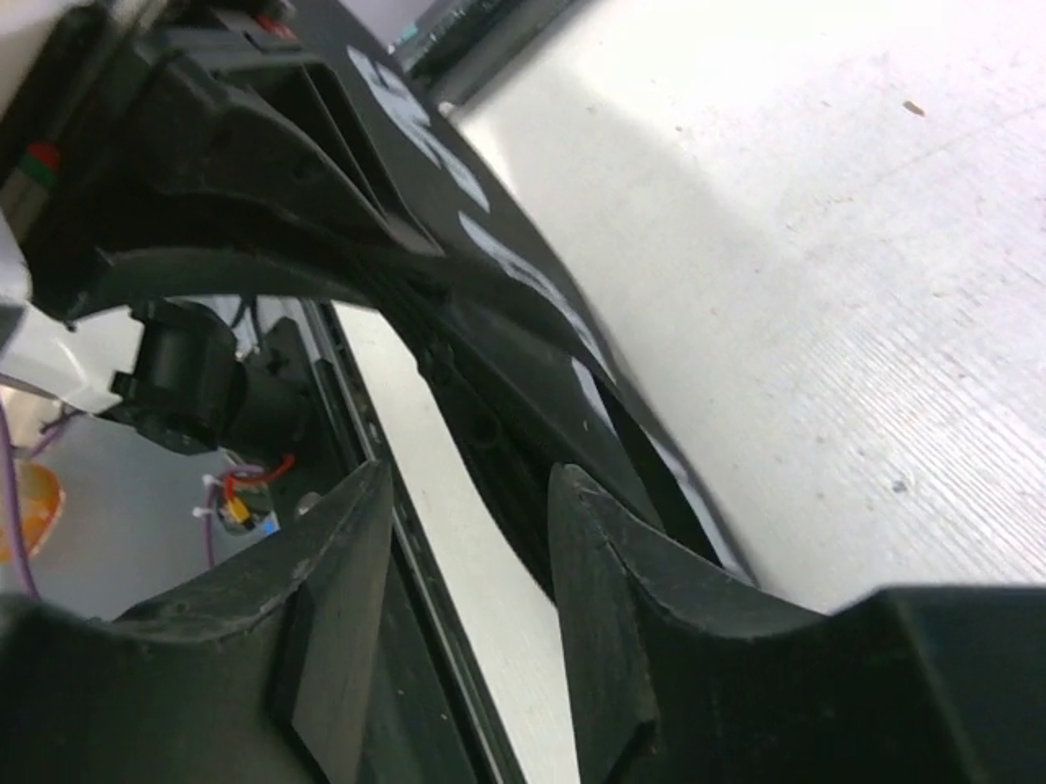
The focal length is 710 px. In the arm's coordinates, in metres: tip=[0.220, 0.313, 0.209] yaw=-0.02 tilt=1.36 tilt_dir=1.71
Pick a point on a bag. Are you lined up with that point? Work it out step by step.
Bag: at (497, 278)
Going straight down, the gripper lands at: (762, 602)
Gap right in the image ≈ -0.015 m
Gap up in the image ≈ 0.074 m
Image right, in the arm's axes = (cos(yaw), sin(yaw)) = (cos(-0.02), sin(-0.02)) = (1.000, -0.020)
Image up, in the arm's axes = (-sin(yaw), cos(yaw)) = (0.020, 1.000)
Move = gap right × image right + gap up × image up = -0.015 × (1.000, -0.020) + 0.074 × (0.020, 1.000) = (-0.014, 0.074) m
Target = tip + move = (0.220, 0.313) + (-0.014, 0.074) = (0.206, 0.387) m
Length of the move = √((-0.014)² + 0.074²) = 0.075 m
Lined up (within 0.02 m)? 0.075 ≥ 0.02, so no
